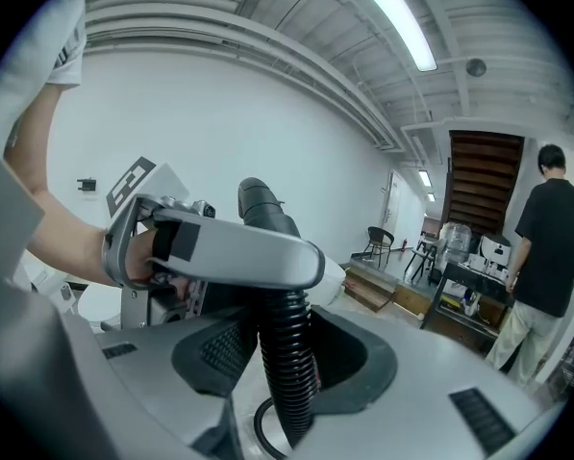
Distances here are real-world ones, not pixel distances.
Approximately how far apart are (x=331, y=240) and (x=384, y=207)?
1.856m

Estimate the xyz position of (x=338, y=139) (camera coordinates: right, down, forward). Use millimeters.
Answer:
(757, -1323, 1866)

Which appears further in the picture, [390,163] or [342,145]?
[390,163]

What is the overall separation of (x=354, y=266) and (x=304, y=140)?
2.158m

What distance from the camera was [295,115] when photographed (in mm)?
1458

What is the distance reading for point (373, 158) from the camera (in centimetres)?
241.6

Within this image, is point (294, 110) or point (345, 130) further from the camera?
point (345, 130)

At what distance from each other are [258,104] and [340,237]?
7.084 feet

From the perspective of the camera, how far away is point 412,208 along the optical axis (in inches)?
169.12

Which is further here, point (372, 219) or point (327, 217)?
point (372, 219)

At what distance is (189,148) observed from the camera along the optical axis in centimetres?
103.5

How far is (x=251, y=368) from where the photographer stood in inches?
28.84

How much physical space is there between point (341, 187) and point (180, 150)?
2.061 metres

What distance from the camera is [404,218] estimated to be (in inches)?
153.81

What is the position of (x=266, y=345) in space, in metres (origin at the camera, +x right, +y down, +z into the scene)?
(-0.013, 0.076, 0.080)

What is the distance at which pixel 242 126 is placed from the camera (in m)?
1.217

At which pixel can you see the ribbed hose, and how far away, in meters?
(287, 356), 0.075 meters

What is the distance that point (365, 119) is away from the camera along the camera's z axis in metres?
1.799
